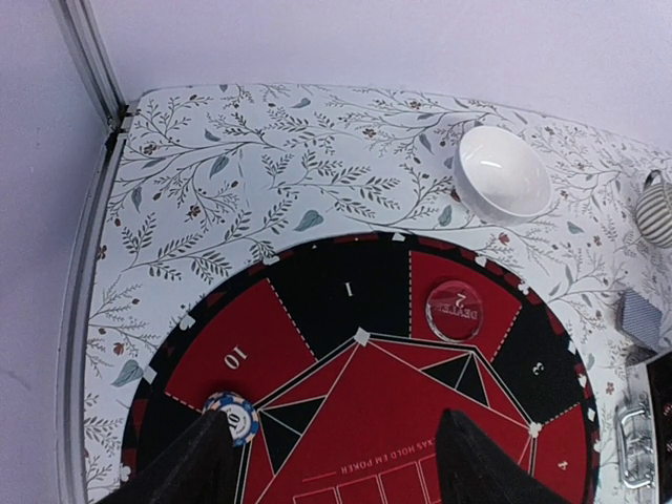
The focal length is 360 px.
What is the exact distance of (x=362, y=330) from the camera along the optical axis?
1.023ft

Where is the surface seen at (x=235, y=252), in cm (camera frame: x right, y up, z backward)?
(-9.1, -0.4, -32.8)

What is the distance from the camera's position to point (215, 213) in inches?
13.43

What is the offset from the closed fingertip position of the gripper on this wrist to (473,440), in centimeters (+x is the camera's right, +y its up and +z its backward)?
(3.3, 0.6, 2.1)

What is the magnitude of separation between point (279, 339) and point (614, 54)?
59.9cm

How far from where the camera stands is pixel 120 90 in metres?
0.391

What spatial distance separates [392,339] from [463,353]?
0.073 m

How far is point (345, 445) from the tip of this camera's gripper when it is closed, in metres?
0.208

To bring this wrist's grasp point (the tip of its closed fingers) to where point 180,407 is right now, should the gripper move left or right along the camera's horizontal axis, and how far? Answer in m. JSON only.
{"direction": "left", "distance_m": 0.129}

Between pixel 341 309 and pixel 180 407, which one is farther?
pixel 341 309

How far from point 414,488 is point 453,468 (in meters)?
0.236

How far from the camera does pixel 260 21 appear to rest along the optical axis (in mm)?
343

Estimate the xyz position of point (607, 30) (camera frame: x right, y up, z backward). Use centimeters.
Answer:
(38.3, 30.3, -33.3)

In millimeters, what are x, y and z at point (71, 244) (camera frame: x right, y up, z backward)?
(-301, 4, -338)

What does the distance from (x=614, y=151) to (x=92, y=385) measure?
32.55 inches

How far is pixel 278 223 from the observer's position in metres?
0.346

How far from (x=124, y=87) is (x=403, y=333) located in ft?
1.497

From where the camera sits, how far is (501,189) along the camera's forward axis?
14.70 inches

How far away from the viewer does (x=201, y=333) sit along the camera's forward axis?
0.291m

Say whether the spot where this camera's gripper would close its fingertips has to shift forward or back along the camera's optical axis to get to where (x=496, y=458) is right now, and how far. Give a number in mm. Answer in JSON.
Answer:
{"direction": "back", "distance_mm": 30}

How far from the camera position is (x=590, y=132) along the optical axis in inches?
19.86

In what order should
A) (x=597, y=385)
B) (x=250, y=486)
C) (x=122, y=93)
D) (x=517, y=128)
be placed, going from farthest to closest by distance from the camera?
1. (x=517, y=128)
2. (x=122, y=93)
3. (x=597, y=385)
4. (x=250, y=486)

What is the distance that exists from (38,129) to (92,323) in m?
0.205

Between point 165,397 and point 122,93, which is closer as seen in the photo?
point 165,397

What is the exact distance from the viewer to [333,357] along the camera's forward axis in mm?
298

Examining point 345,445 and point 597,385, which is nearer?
point 345,445

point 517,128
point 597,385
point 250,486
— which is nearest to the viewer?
point 250,486
